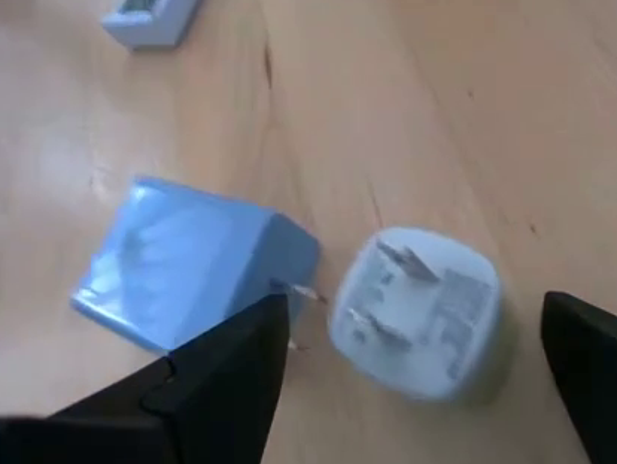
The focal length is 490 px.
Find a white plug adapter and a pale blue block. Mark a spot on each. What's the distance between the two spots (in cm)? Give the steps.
White plug adapter: at (415, 317), depth ≈ 9.0 cm
Pale blue block: at (200, 249), depth ≈ 12.5 cm
Difference in the image plane ≈ 5.4 cm
Depth difference = 12.5 - 9.0 = 3.5 cm
Straight-line distance = sqrt(difference in the image plane^2 + depth difference^2) = sqrt(5.4^2 + 3.5^2) = 6.4 cm
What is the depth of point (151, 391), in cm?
6.4
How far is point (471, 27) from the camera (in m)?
0.154
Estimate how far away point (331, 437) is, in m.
0.123
